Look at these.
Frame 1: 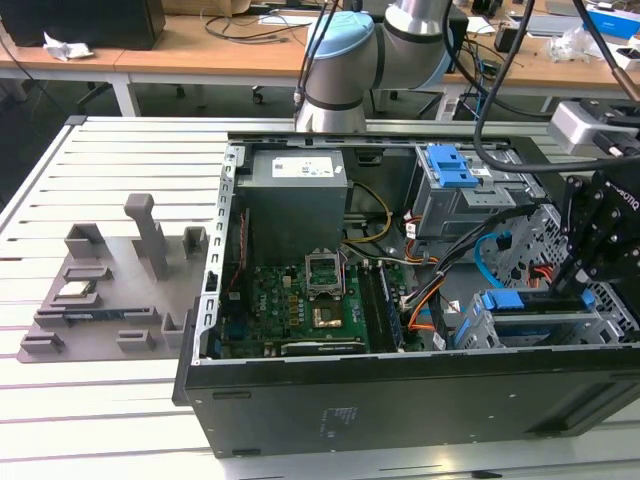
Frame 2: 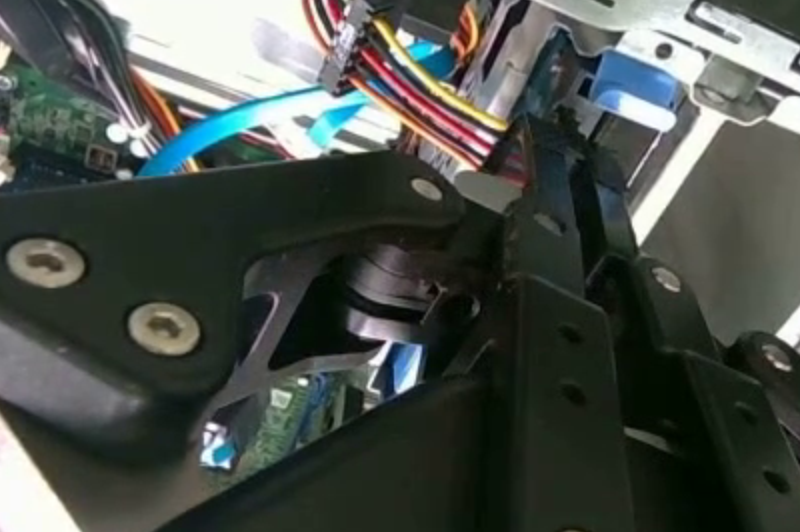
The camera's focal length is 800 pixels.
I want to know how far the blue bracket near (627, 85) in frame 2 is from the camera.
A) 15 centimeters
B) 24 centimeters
A
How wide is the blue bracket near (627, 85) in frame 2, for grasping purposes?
1 centimeter
